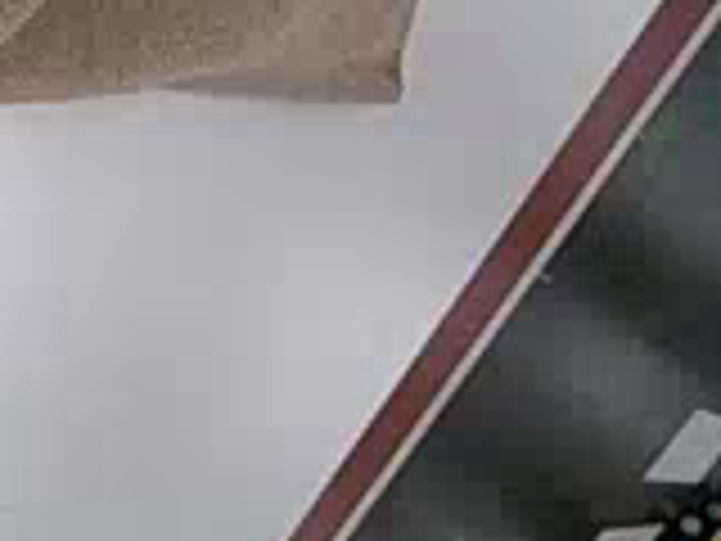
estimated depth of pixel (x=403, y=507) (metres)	3.55
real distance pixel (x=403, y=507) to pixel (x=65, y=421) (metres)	3.25
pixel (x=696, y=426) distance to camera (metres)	6.92
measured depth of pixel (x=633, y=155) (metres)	3.25
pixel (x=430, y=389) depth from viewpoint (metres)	3.13
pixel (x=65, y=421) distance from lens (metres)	0.40
